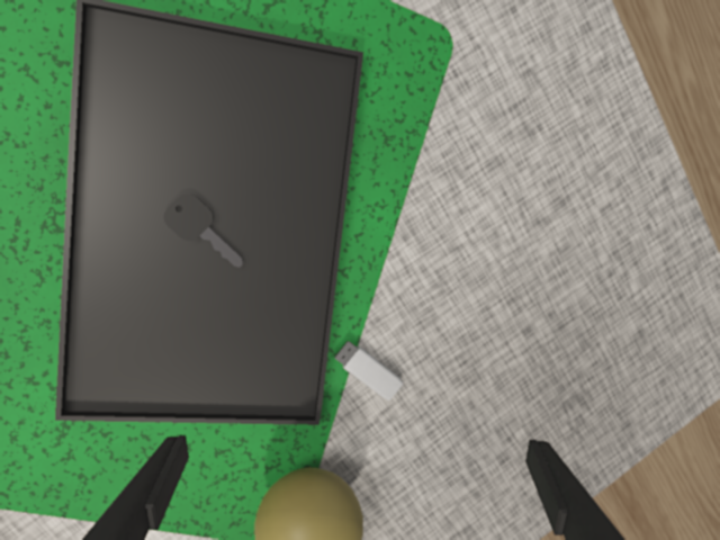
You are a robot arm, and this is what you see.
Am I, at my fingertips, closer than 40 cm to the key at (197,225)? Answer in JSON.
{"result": true}

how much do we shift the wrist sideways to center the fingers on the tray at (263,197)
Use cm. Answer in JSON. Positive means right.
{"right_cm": -5.9}

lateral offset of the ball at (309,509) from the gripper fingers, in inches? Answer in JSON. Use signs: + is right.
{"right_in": -1.1}

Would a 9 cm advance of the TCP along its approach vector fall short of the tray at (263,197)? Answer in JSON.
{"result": true}

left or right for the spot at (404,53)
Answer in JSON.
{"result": "right"}

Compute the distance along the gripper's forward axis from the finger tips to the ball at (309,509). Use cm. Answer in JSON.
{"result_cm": 12.3}

